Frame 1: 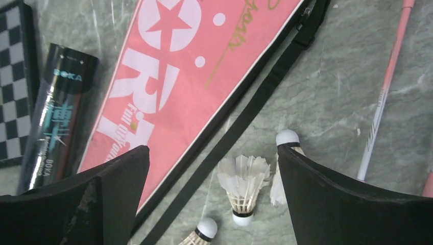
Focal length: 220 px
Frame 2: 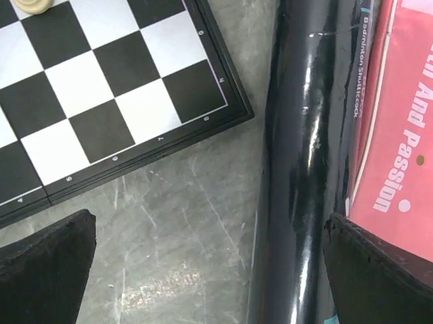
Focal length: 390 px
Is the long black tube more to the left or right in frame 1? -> left
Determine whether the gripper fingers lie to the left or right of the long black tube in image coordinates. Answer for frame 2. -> left
